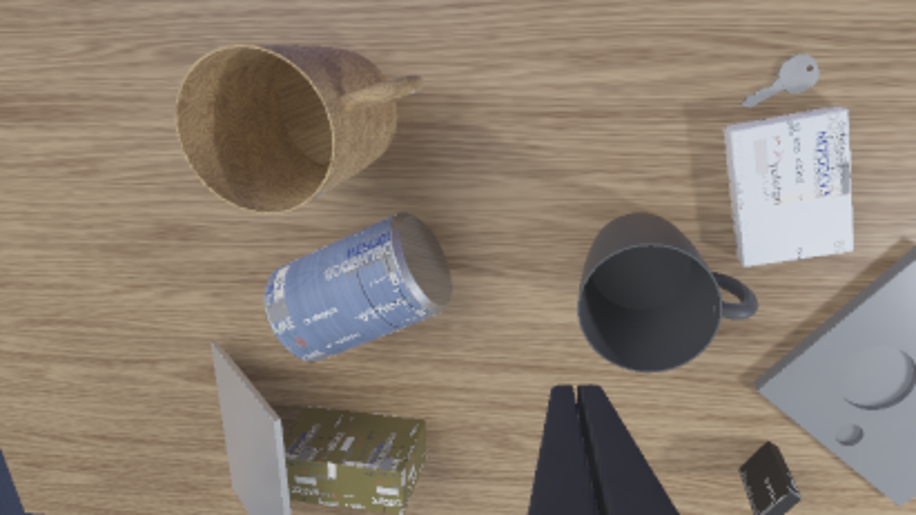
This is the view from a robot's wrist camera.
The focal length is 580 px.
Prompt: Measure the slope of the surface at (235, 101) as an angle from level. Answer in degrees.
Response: Approximately 89°

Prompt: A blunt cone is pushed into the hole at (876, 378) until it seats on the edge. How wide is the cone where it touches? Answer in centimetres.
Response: Approximately 5.2cm

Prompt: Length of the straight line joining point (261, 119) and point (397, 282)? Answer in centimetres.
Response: Approximately 14.5cm

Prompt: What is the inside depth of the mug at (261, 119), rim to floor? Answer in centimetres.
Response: Approximately 10.4cm

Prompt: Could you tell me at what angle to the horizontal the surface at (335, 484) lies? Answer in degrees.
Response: Approximately 0°

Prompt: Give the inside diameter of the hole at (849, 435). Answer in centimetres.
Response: Approximately 1.9cm

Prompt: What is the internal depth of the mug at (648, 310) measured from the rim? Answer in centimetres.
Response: Approximately 7.6cm

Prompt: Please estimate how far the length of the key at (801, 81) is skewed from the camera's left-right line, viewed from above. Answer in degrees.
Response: Approximately 33°

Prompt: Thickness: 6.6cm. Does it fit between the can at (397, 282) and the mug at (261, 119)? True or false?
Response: False

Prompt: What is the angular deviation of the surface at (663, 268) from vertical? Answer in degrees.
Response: Approximately 90°

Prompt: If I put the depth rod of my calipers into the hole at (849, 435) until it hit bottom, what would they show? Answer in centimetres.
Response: Approximately 0.5cm

